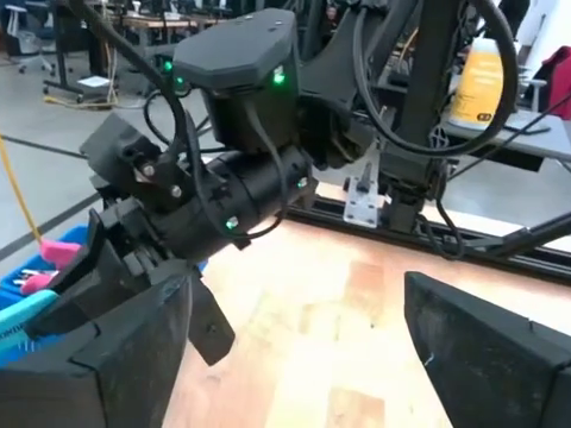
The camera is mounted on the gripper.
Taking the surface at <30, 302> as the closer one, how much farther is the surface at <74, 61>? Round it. About 4.4 m.
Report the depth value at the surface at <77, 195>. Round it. About 2.2 m.
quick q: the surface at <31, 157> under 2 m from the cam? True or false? False.
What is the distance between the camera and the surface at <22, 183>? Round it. About 2.3 m.
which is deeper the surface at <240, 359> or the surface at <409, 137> The surface at <409, 137>.
